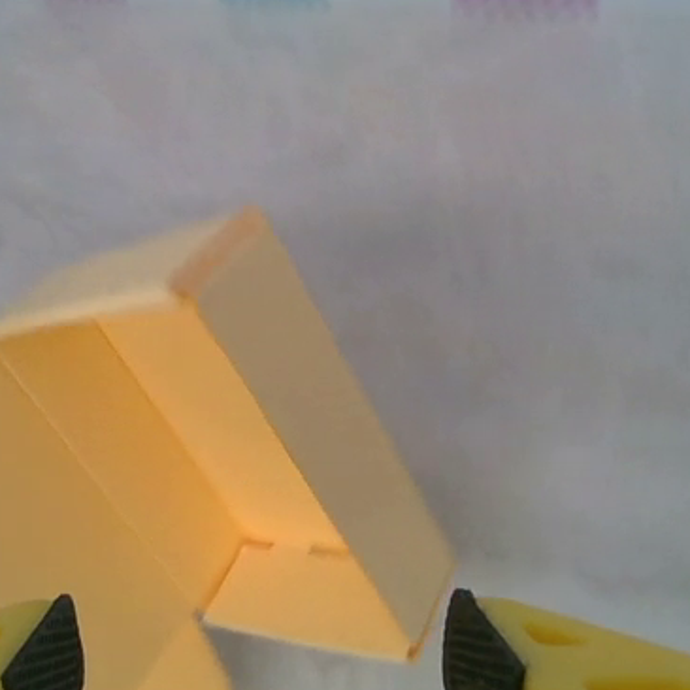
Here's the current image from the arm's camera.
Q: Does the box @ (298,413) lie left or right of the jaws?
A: Right.
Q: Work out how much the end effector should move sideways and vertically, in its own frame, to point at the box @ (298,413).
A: Right 1 cm / down 3 cm.
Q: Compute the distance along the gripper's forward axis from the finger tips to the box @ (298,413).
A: 11 cm.
